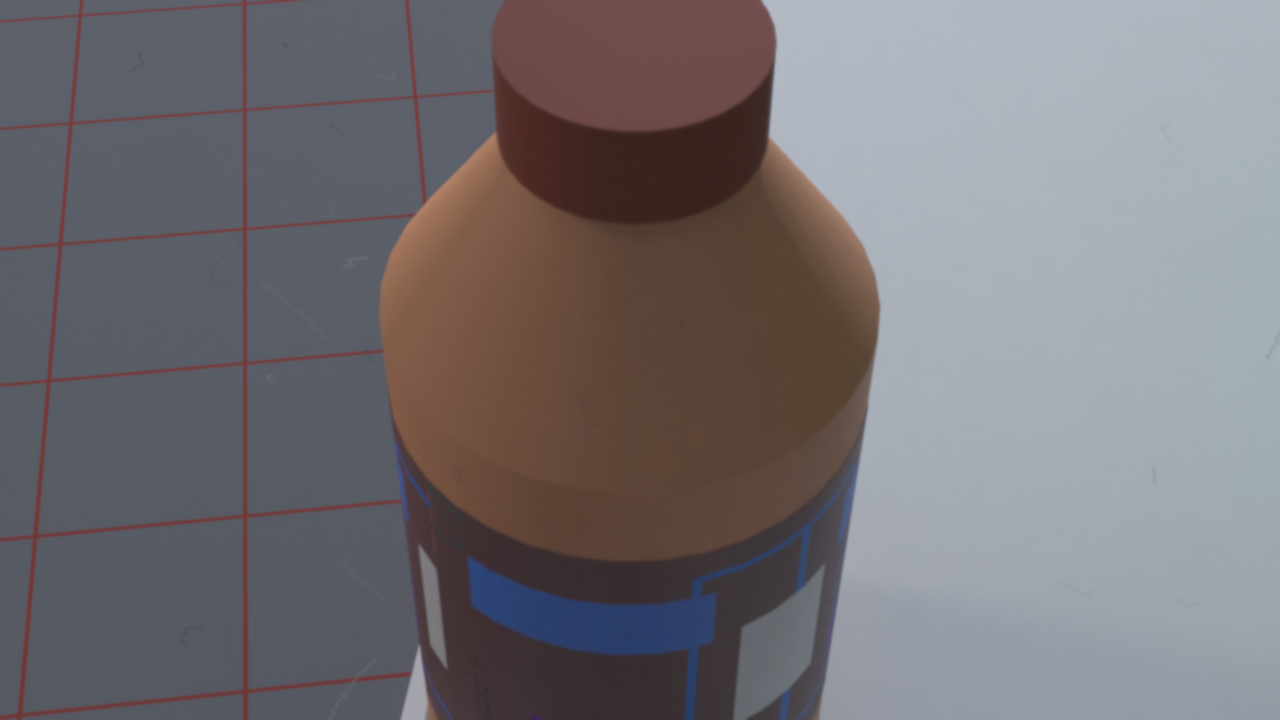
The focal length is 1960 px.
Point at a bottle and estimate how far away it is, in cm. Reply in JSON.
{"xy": [628, 381], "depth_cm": 21.2}
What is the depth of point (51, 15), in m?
0.413
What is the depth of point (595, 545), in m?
0.223
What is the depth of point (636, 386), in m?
0.213
